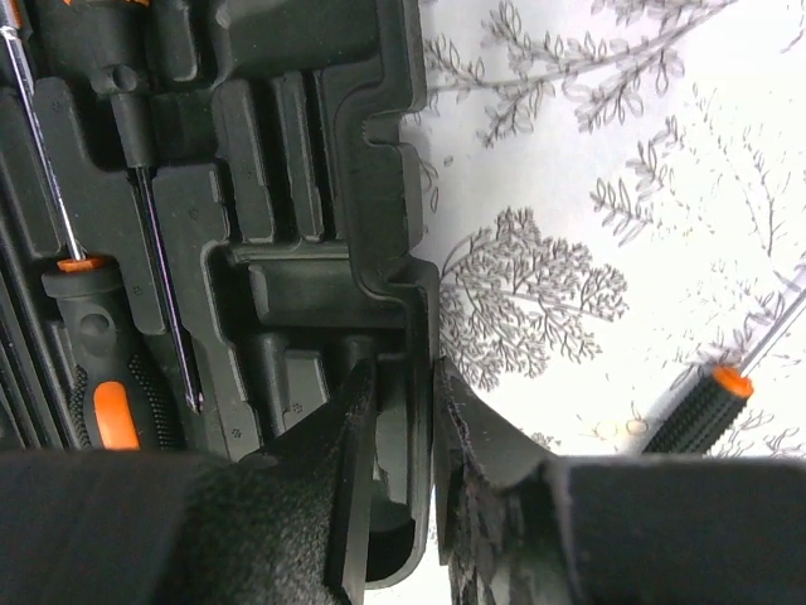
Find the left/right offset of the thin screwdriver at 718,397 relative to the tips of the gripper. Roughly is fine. I'd say 0.09 m right.
